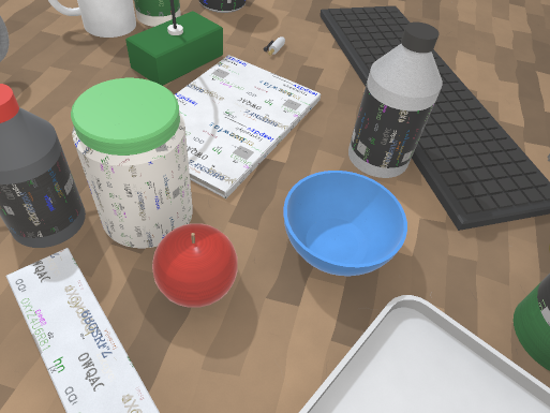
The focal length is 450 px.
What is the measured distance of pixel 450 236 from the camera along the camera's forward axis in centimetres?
44.3

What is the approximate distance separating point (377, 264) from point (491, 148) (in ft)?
0.816

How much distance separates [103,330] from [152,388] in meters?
0.057

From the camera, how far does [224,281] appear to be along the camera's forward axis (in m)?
0.343

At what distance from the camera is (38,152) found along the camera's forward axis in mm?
335

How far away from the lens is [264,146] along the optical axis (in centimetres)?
49.2

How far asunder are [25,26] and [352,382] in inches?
24.62

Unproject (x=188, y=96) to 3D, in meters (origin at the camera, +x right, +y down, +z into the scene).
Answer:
(-0.103, -0.132, 0.539)

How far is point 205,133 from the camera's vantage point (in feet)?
1.633

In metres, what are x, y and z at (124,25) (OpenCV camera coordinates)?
(-0.207, -0.250, 0.624)

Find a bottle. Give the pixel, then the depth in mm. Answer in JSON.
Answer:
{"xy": [21, 168], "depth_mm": 330}

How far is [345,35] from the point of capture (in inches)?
25.77

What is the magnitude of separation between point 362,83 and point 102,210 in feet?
1.272

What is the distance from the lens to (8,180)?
33.3 centimetres

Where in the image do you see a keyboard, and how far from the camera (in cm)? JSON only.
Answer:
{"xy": [452, 133], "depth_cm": 52.6}

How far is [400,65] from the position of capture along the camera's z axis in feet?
1.337
